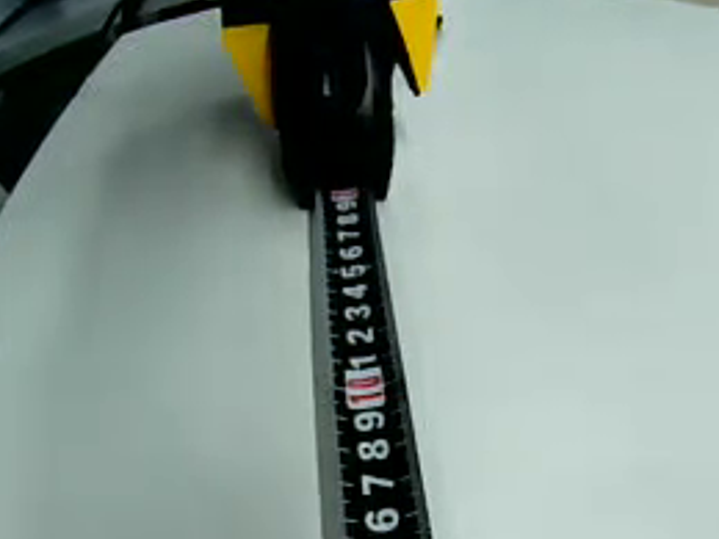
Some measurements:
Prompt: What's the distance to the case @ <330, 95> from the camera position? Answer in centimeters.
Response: 22.5

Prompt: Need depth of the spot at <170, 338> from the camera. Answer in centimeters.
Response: 19.9

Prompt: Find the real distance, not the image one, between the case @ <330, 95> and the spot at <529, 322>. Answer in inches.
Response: 4.6

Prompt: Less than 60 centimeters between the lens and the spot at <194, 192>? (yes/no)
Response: Yes

